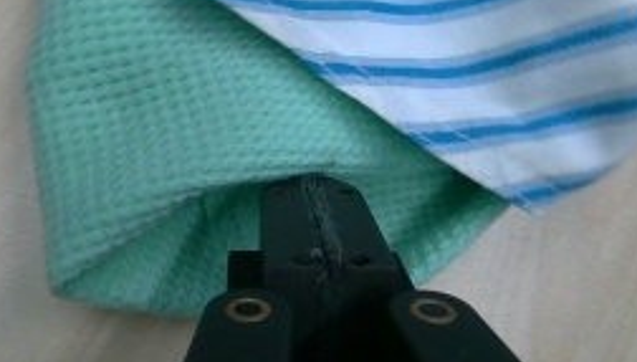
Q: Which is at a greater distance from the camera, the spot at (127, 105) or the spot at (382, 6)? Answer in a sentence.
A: My answer is the spot at (382, 6).
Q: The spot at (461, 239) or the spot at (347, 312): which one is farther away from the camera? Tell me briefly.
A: Farther: the spot at (461, 239)
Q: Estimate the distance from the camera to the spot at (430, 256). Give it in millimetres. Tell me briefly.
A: Roughly 102 mm from the viewpoint.
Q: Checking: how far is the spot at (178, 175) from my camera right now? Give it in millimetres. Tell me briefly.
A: 85 mm.
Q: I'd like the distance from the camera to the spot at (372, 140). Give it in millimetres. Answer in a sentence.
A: I'd estimate 98 mm.
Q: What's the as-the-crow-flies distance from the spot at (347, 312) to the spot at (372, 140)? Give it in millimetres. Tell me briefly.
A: Best guess: 33 mm.
